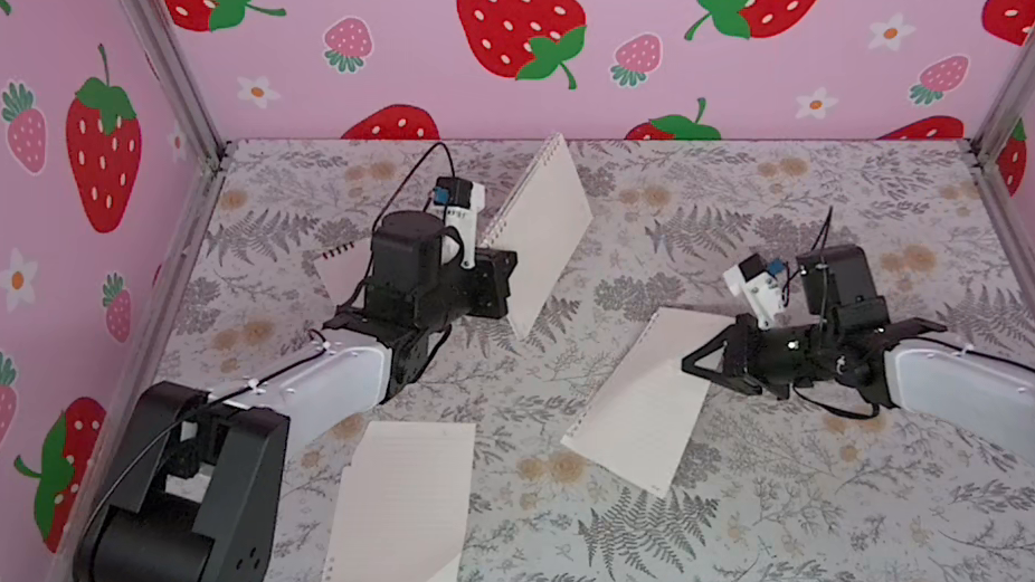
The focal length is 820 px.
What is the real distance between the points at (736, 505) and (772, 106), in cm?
60.4
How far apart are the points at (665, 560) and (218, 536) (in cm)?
52.5
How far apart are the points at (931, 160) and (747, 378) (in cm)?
61.0
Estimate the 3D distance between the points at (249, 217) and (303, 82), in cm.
21.0
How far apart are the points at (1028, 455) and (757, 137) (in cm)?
76.7
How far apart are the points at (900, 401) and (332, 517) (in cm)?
59.1
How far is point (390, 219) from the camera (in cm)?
75.2
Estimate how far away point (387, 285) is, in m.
0.731
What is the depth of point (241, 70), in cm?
116.5
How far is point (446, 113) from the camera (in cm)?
123.6
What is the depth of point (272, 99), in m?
1.210
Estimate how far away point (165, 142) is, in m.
1.165
